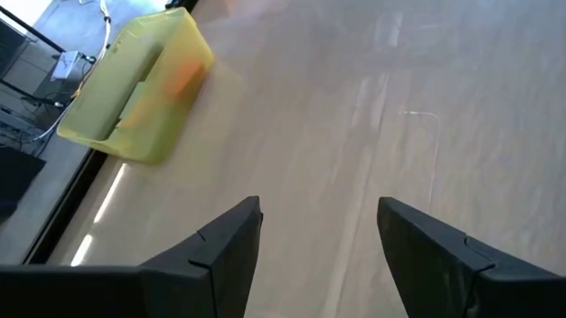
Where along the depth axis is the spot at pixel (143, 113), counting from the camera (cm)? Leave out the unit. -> 31.1
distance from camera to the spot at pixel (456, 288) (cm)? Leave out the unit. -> 6.2
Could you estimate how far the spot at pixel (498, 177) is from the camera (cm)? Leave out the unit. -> 19.1
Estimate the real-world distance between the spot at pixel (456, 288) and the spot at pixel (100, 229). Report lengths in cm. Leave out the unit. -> 37.4
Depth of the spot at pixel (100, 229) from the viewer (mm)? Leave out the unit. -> 337
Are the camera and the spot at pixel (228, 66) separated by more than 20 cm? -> Yes.
